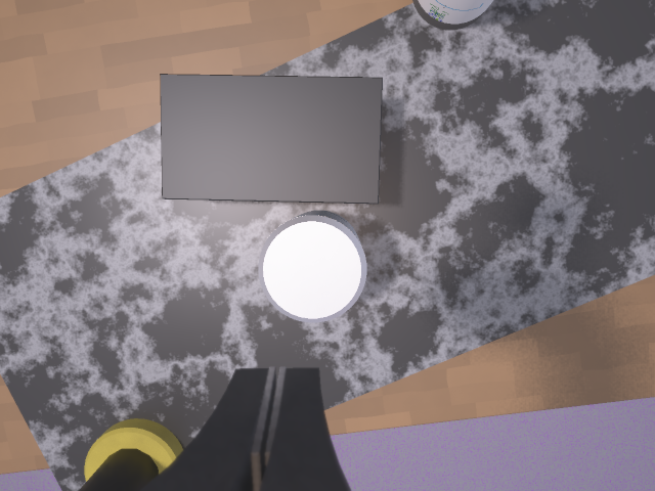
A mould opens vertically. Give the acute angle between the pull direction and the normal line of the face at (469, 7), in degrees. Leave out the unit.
90
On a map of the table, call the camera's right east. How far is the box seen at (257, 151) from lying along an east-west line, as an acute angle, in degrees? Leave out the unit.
1
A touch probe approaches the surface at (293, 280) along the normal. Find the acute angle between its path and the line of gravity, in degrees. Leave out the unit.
0
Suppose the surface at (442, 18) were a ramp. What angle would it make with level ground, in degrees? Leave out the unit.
90
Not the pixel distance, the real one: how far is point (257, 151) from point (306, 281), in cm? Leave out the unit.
10
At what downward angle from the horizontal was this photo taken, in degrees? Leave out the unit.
84
